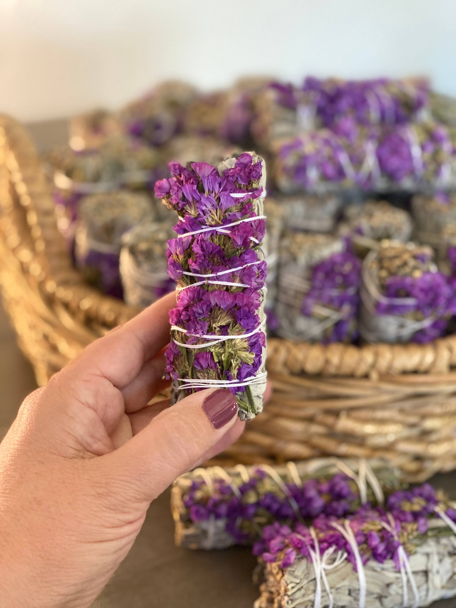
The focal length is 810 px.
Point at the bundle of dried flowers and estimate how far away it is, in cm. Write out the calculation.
Location: (219, 278)
Edge pixels: (217, 165), (241, 417)
Size in the image = √((241 − 217)² + (417 − 165)²) = 253 px
Physical size ≈ 10.2 cm
Depth = focal length × physical size / size in the image = 810 × 10.2 / 253 = 32.7 cm
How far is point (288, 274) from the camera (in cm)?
47.5
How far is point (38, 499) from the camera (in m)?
0.312
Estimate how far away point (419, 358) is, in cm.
44.5
